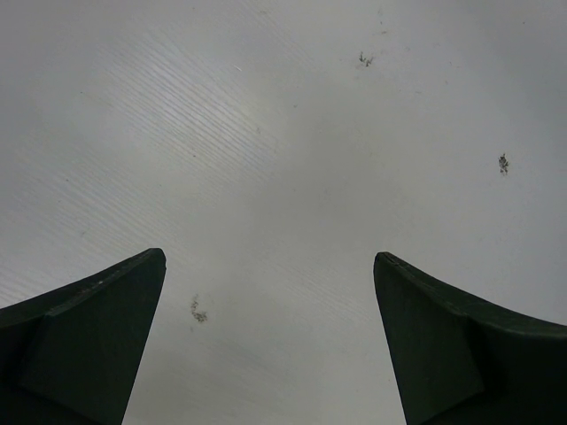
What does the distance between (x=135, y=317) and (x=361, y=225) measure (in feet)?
0.784

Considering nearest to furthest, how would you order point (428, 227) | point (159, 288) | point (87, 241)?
1. point (159, 288)
2. point (87, 241)
3. point (428, 227)

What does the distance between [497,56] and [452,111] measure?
93 millimetres

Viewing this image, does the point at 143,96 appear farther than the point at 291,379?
No

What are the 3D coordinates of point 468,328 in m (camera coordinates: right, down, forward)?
(0.041, 0.024, 0.075)

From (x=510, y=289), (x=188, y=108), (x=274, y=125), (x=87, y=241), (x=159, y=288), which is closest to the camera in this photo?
(x=159, y=288)

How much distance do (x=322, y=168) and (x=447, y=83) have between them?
6.78 inches

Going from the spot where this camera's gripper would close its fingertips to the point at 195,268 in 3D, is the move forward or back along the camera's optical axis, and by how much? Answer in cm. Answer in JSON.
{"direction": "forward", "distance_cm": 12.5}

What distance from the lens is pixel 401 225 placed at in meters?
0.336

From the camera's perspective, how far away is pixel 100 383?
98 millimetres

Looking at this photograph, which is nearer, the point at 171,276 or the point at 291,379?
the point at 171,276

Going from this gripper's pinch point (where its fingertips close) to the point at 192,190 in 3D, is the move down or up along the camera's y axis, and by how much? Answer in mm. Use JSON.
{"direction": "up", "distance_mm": 38}

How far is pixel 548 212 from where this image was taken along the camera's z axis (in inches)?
15.88

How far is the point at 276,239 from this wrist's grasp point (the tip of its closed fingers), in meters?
0.146

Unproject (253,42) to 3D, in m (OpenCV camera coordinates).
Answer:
(-0.022, -0.147, 0.290)

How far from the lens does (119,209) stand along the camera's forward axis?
25.7 cm

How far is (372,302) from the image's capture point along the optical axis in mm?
326

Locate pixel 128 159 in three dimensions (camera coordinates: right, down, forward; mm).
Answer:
(-114, -44, 259)

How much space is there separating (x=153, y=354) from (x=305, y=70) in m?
0.267

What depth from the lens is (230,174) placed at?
283mm

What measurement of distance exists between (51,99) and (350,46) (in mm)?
251

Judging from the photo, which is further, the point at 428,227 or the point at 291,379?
the point at 428,227

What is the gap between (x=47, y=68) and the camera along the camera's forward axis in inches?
9.52

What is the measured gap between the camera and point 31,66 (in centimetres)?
23.9

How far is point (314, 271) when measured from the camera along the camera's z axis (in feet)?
1.007

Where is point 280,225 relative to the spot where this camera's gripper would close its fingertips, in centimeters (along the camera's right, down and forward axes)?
(0.6, -1.0, 14.7)

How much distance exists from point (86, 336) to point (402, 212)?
0.990ft
